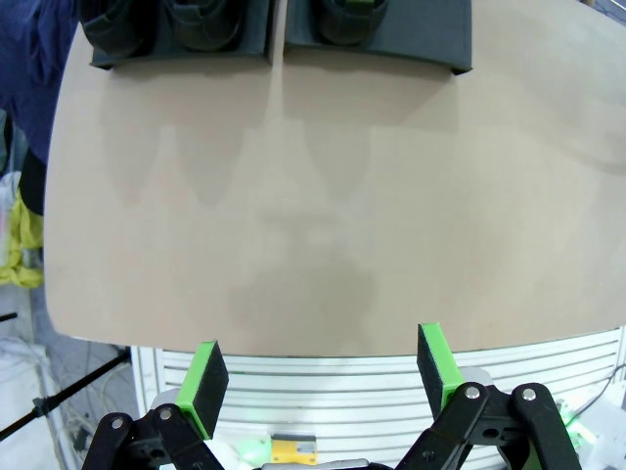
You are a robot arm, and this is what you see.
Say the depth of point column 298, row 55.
0.395m
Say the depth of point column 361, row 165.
0.403m
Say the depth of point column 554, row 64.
0.414m
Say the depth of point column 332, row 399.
0.548m
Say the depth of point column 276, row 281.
0.401m
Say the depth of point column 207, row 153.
0.393m
